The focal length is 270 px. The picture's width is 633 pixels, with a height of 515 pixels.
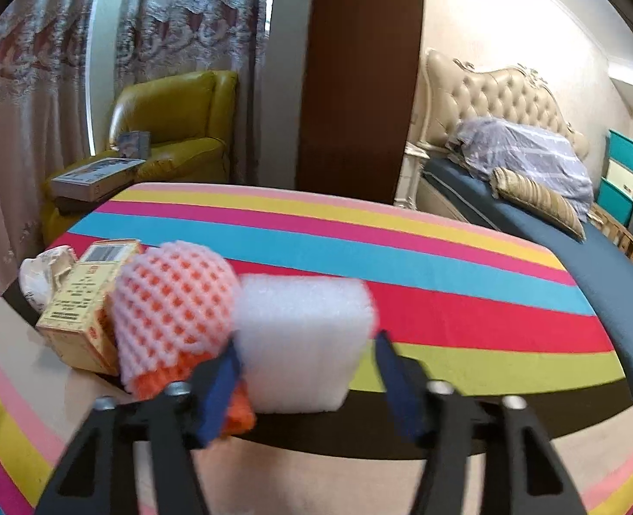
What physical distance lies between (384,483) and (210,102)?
1550mm

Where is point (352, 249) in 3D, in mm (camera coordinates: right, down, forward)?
(38, -8, 276)

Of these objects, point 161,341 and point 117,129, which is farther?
point 117,129

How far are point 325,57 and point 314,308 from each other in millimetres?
606

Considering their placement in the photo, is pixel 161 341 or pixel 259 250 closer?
pixel 161 341

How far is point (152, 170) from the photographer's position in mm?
771

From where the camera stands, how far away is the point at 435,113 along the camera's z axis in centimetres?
148.2

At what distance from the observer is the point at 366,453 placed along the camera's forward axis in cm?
11.4

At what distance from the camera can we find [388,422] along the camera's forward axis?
0.131 metres

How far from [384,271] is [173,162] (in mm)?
855

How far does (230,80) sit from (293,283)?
61.73 inches

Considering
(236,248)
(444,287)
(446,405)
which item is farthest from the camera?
(236,248)

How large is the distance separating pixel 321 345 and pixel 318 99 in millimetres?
591

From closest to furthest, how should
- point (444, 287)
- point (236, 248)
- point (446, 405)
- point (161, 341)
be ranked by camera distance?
point (446, 405) < point (161, 341) < point (444, 287) < point (236, 248)

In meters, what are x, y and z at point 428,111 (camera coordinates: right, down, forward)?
(0.758, -0.997, 1.507)

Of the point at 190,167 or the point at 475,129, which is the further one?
the point at 475,129

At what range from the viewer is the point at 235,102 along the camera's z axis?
1.359 meters

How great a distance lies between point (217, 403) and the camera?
0.073 meters

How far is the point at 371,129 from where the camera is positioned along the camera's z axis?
1.903ft

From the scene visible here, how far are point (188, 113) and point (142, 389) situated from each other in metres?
1.456

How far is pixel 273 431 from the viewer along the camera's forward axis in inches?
4.81

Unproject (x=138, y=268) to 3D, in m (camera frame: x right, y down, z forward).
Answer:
(-0.093, 0.005, 0.117)

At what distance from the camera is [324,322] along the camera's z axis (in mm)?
91
